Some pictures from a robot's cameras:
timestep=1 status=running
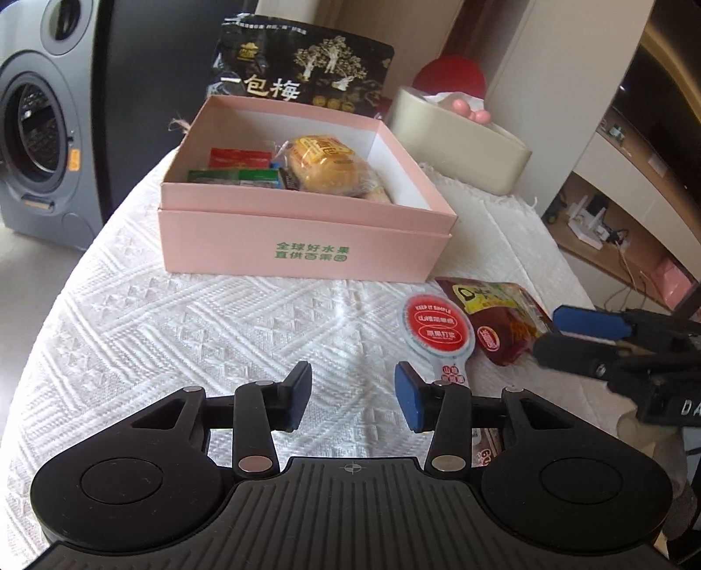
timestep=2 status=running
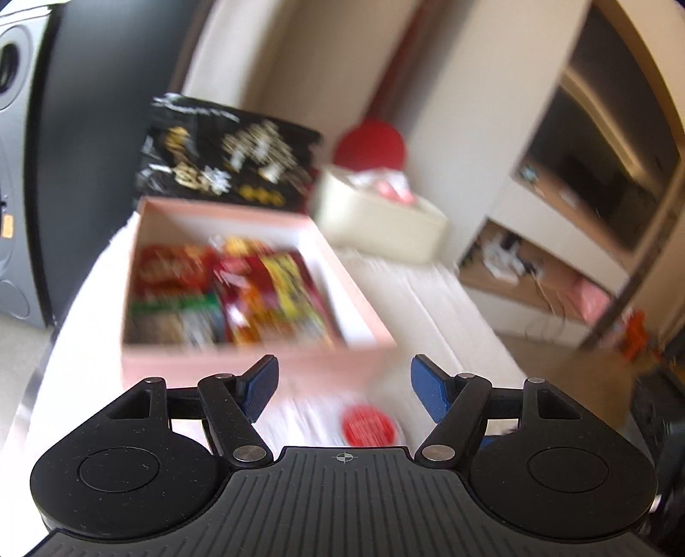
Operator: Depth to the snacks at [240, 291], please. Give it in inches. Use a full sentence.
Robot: The snacks at [240, 291] appears at a camera distance of 9.9 inches.
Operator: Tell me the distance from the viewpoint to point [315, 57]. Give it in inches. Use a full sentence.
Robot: The depth of point [315, 57] is 26.2 inches.
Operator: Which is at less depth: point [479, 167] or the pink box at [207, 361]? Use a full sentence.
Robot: Between point [479, 167] and the pink box at [207, 361], the one closer to the camera is the pink box at [207, 361].
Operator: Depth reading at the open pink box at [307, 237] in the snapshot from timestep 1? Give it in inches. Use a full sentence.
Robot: The distance from the camera to the open pink box at [307, 237] in the snapshot from timestep 1 is 8.1 inches.
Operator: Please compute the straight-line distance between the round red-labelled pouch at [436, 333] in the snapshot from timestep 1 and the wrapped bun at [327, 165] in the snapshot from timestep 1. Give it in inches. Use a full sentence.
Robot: distance from the round red-labelled pouch at [436, 333] in the snapshot from timestep 1 to the wrapped bun at [327, 165] in the snapshot from timestep 1 is roughly 6.3 inches
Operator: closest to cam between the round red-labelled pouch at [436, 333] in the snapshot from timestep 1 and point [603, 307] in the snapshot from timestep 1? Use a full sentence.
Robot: Depth-wise, of the round red-labelled pouch at [436, 333] in the snapshot from timestep 1 and point [603, 307] in the snapshot from timestep 1, the nearer is the round red-labelled pouch at [436, 333] in the snapshot from timestep 1.
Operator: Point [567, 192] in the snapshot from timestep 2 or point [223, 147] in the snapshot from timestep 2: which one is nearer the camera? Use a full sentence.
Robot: Point [567, 192] in the snapshot from timestep 2 and point [223, 147] in the snapshot from timestep 2 differ in depth, and the closer of them is point [223, 147] in the snapshot from timestep 2.
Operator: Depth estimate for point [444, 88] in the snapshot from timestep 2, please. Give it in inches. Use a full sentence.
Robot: The estimated depth of point [444, 88] in the snapshot from timestep 2 from the camera is 34.6 inches.
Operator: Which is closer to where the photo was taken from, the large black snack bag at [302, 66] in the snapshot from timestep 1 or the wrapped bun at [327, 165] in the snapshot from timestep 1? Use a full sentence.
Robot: Comparing the large black snack bag at [302, 66] in the snapshot from timestep 1 with the wrapped bun at [327, 165] in the snapshot from timestep 1, the nearer to the camera is the wrapped bun.
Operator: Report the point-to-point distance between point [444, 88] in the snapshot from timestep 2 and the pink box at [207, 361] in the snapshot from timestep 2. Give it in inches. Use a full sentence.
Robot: A string stretched from point [444, 88] in the snapshot from timestep 2 to the pink box at [207, 361] in the snapshot from timestep 2 would measure 42.0 inches.
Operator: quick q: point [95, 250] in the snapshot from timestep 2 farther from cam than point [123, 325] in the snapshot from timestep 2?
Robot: Yes
